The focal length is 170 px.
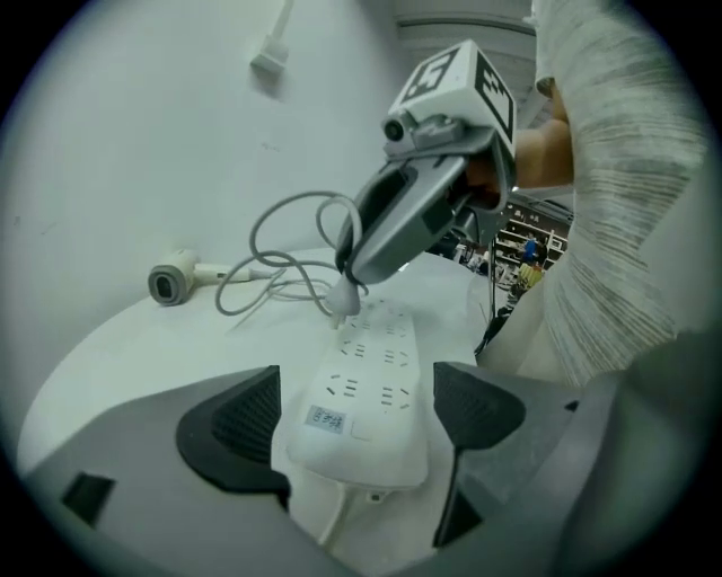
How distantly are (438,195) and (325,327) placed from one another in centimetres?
19.5

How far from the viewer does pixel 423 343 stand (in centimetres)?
20.5

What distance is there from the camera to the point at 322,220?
653 mm

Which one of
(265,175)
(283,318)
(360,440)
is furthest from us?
(265,175)

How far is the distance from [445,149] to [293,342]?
0.24 metres

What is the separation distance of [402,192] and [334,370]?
15.7 centimetres

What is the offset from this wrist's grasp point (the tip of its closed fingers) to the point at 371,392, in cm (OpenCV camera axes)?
(0.2, 3.4, 1.7)

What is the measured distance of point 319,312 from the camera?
251 millimetres

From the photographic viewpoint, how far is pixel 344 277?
124 mm

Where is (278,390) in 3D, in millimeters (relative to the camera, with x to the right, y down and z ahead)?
(-35, 44, 62)

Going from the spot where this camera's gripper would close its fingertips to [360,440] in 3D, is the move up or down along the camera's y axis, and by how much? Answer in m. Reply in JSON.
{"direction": "down", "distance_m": 0.048}

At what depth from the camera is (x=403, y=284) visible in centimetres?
38.2

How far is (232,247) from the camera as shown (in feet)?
1.21

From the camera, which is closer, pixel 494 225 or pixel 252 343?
pixel 494 225

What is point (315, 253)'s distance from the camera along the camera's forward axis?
1.785 feet

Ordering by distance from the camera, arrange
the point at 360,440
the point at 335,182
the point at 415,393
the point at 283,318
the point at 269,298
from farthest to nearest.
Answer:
the point at 335,182 > the point at 269,298 > the point at 283,318 > the point at 415,393 > the point at 360,440

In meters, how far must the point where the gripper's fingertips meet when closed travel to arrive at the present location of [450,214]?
0.12

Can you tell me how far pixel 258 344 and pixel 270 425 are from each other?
0.15 meters

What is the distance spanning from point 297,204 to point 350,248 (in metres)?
0.50

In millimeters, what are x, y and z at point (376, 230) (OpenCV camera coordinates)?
(11, -39, 114)

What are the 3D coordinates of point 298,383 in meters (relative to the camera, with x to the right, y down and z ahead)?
(-0.058, 0.091, 0.143)

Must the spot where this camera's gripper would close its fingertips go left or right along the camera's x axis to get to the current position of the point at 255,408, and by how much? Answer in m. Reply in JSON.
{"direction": "left", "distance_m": 0.042}

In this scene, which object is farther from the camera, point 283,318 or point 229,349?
point 283,318

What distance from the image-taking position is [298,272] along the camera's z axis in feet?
1.23

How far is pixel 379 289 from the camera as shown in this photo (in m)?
0.34

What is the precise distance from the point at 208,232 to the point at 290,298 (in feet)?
0.89

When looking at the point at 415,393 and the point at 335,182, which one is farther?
the point at 335,182
